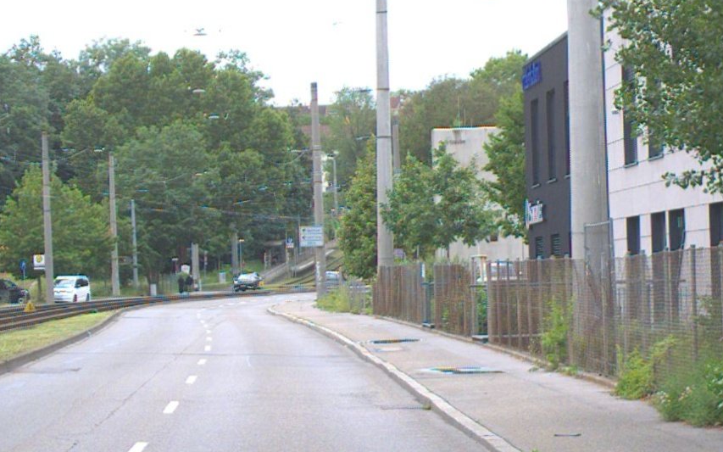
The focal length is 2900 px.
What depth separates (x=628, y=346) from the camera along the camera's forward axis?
36.9m

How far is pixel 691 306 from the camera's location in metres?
31.1

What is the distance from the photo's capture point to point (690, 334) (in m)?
31.2

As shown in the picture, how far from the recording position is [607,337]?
1559 inches

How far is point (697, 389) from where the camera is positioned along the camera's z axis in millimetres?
27261
